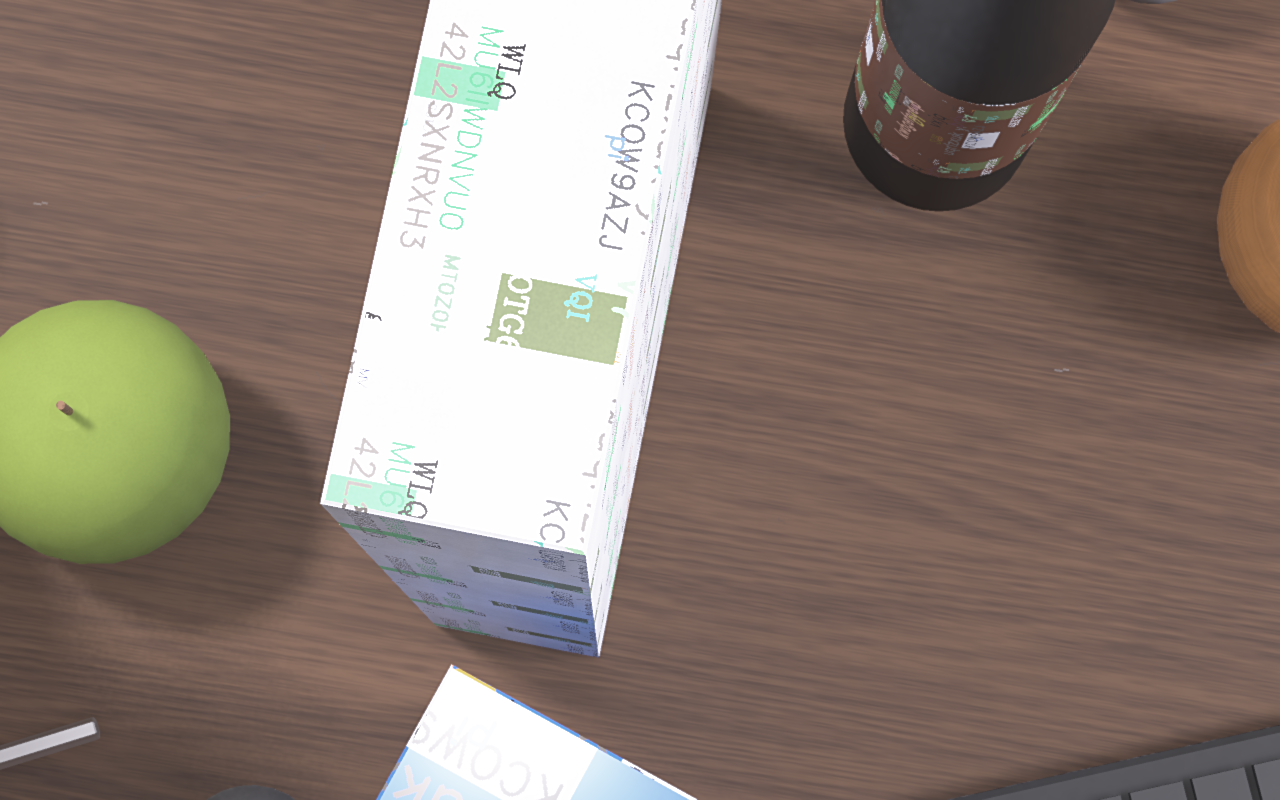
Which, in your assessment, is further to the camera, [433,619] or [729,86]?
[729,86]

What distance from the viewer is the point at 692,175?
0.747 metres

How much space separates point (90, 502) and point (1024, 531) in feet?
0.925

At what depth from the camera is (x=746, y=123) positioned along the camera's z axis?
768 mm

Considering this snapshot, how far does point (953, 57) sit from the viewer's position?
62.6 centimetres

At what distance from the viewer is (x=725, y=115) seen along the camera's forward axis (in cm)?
76.9

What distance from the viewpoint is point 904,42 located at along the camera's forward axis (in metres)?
0.642

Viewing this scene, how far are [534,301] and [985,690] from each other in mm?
323

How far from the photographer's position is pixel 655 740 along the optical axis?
2.411 feet

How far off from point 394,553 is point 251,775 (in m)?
0.230

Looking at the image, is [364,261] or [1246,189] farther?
[364,261]

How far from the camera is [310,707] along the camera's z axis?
736 millimetres

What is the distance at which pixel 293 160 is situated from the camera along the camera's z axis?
76.5 cm

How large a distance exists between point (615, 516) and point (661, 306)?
8.2cm

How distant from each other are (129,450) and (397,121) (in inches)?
5.93

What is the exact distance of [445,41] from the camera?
470 mm

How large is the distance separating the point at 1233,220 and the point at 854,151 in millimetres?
119

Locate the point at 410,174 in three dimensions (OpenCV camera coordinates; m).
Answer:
(-0.044, -0.043, 0.465)

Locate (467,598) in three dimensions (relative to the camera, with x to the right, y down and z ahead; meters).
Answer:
(-0.044, 0.050, 0.611)

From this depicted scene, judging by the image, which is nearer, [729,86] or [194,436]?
[194,436]

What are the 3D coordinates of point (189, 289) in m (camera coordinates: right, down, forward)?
(-0.141, -0.035, 0.758)
